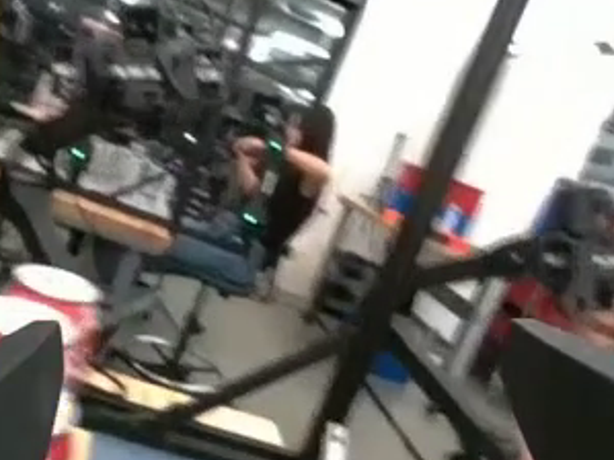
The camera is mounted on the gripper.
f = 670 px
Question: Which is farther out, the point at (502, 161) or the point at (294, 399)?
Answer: the point at (502, 161)

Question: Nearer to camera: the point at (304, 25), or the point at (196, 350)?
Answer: the point at (196, 350)

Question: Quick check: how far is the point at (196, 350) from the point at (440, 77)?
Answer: 3.31 m

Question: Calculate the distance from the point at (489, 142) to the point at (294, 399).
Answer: 3.09 m

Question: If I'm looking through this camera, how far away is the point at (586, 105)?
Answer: 5.63 m

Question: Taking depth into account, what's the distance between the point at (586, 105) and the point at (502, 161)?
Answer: 0.79 m

